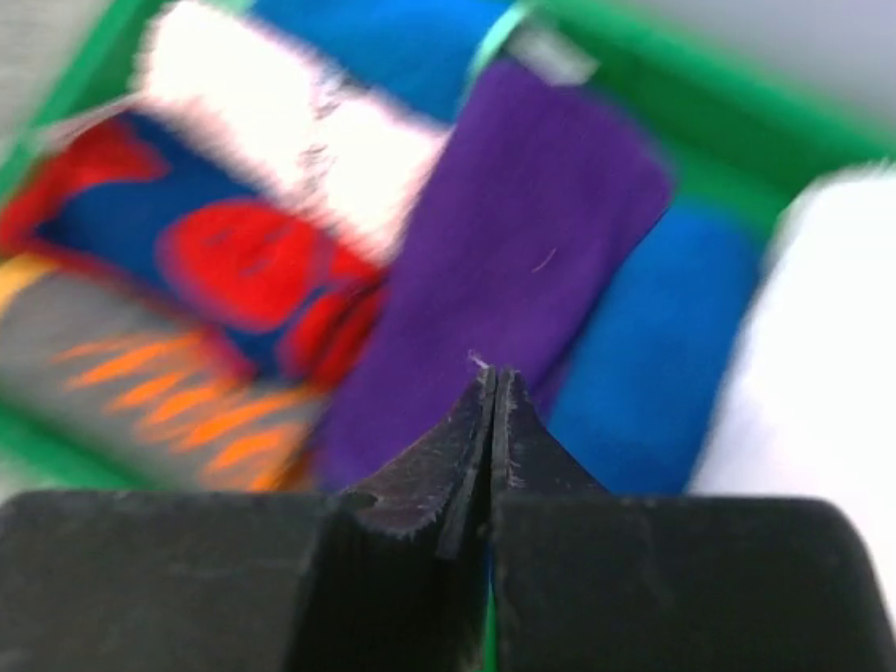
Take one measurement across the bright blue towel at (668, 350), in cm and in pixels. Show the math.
Real size: about 5.0 cm
Edges: (587, 322), (725, 370)
Size in pixels = sqrt((725 - 587)^2 + (370 - 322)^2) = 146 px
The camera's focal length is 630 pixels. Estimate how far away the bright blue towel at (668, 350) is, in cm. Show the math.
Distance = focal length * real size / size in pixels = 630 * 5.0 / 146 = 21.6 cm
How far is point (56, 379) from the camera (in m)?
0.215
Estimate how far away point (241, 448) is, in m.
0.211
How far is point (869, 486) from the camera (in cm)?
18.9
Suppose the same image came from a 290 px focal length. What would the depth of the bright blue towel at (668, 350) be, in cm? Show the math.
Distance = focal length * real size / size in pixels = 290 * 5.0 / 146 = 9.9 cm
